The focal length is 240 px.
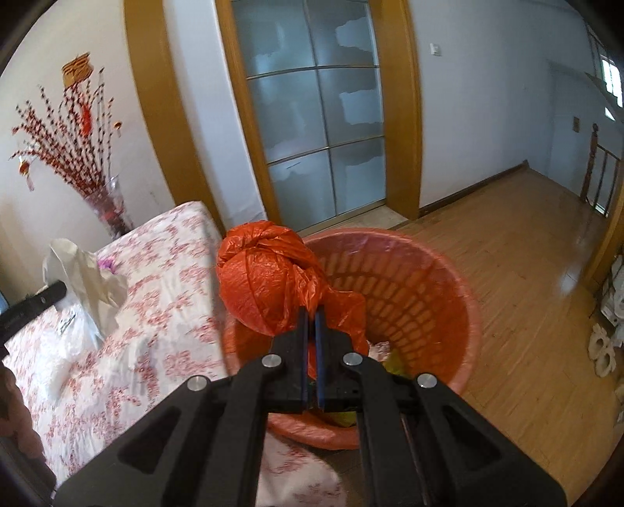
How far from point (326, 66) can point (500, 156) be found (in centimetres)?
206.9

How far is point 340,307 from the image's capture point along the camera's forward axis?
12.7 centimetres

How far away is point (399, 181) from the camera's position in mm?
1541

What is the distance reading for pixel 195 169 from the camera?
82.6 cm

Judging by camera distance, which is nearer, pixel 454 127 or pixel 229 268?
pixel 229 268

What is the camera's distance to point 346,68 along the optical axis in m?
1.099

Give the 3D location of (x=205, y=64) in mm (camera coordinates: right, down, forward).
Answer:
(-392, -714, 617)

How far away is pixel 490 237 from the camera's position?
4.402ft

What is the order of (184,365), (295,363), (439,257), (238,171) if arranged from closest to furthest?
(295,363) < (184,365) < (439,257) < (238,171)

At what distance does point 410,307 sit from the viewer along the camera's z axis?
34.4cm

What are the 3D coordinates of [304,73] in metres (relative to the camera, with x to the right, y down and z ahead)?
(-0.036, -0.991, 1.038)

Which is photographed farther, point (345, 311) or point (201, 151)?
point (201, 151)

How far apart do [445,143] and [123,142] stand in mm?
1851

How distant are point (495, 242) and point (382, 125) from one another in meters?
1.126

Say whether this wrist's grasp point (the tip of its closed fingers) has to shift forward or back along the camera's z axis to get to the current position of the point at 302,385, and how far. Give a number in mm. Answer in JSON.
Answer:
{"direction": "back", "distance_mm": 60}

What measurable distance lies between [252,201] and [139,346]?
2.903 feet

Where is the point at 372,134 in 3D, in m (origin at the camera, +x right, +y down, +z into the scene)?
(0.417, -0.810, 1.426)

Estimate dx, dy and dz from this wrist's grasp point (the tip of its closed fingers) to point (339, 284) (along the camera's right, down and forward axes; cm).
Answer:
(4.6, 1.1, 25.8)

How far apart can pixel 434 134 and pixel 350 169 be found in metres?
0.643

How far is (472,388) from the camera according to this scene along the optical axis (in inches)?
26.99

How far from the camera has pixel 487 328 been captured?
34.30 inches

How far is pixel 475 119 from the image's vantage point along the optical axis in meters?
1.362

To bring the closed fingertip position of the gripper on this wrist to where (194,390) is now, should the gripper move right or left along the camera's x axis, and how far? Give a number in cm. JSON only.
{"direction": "left", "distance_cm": 3.7}

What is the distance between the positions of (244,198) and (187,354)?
0.885 metres

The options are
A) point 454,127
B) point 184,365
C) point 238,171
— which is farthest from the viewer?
point 454,127

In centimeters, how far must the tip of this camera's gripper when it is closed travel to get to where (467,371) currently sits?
15.5

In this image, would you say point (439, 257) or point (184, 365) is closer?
point (184, 365)
